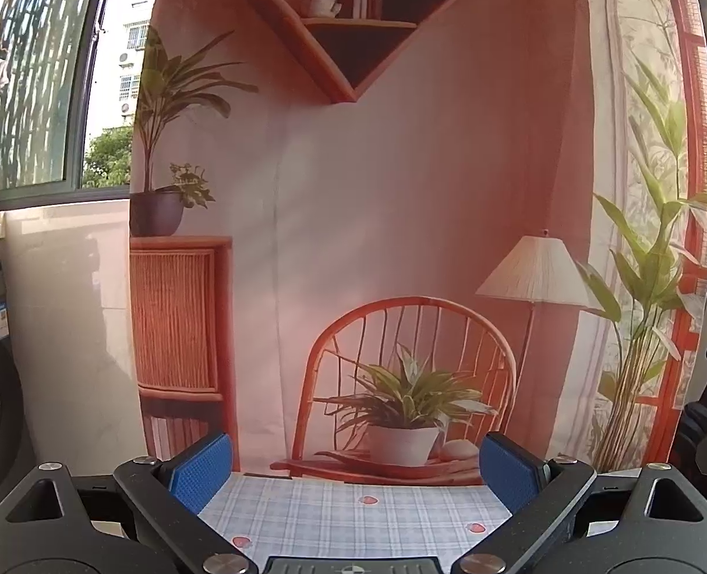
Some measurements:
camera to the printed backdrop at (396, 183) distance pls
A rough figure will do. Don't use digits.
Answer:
Seventy-three centimetres.
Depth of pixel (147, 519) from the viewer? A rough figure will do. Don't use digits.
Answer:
Seven centimetres.
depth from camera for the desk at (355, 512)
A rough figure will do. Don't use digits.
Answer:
Sixty-three centimetres.
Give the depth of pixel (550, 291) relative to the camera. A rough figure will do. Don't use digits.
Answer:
Seventy-six centimetres.
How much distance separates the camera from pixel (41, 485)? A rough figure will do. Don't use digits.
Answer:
Seven centimetres.
